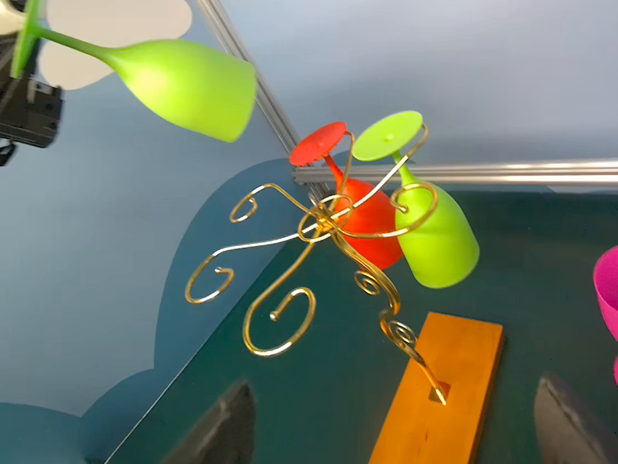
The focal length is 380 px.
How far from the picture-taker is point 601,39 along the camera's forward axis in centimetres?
42.0

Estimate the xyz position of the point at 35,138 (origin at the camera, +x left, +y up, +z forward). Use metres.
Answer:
(0.246, 0.085, 0.400)

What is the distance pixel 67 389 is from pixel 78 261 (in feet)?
0.722

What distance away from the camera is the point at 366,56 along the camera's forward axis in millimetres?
700

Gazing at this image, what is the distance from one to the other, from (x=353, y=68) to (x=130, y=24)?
1.494 ft

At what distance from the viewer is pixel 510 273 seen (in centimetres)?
56.6

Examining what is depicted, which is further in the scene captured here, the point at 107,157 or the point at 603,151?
the point at 107,157

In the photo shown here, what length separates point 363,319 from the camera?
2.258 feet

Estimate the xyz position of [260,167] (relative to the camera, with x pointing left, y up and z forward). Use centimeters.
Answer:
(11.8, 16.6, 102.4)

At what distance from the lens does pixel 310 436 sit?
597mm

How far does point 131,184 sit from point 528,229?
30.68 inches

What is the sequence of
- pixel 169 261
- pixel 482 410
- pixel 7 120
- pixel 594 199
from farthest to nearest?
1. pixel 169 261
2. pixel 594 199
3. pixel 482 410
4. pixel 7 120

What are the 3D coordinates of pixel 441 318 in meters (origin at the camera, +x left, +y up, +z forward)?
(-0.207, -0.123, 0.569)

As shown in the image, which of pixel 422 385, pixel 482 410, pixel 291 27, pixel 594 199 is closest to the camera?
pixel 482 410

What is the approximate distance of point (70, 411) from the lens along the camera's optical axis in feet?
2.782

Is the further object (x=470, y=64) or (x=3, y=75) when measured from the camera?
(x=470, y=64)

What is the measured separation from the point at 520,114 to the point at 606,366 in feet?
1.242

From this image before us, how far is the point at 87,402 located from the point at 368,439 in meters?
0.585

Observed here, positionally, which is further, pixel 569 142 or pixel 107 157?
pixel 107 157

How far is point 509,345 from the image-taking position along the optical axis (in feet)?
1.633

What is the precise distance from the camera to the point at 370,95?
0.765m

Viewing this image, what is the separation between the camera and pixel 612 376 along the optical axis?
400 mm

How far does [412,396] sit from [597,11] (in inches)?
21.35
